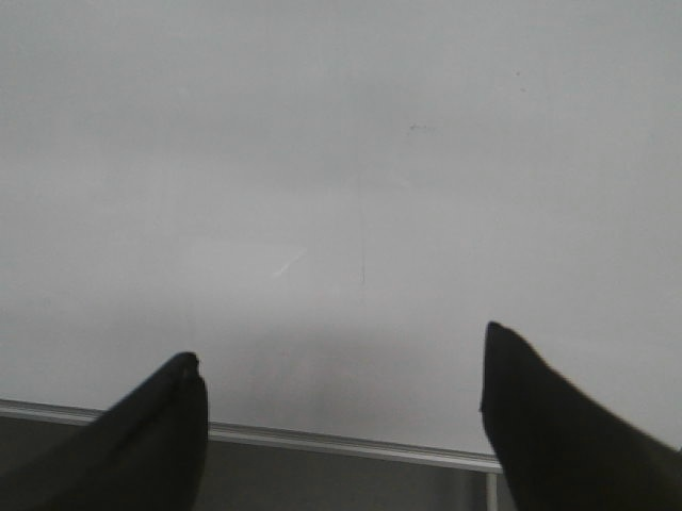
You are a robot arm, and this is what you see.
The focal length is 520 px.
- The whiteboard at pixel <302, 192> sits on which side of the fingers, left or right?
- Left
- In gripper-forward terms, how far away is the whiteboard at pixel <302, 192> from the tips? (in m)
- Roughly 0.188 metres
